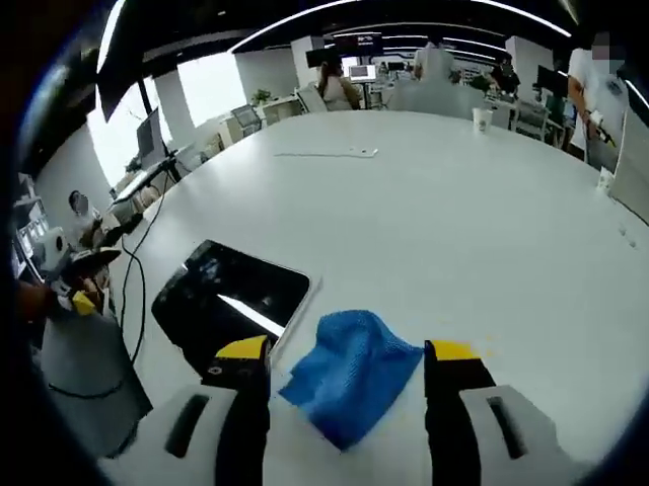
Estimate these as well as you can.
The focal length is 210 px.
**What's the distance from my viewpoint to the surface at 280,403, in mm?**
136 mm

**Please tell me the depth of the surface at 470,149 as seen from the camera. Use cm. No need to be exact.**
44 cm

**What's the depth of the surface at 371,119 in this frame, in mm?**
727 mm

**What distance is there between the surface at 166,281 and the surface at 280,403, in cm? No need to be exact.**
27 cm

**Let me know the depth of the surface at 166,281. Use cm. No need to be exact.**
26 cm

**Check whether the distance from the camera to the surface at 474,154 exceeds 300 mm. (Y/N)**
Y

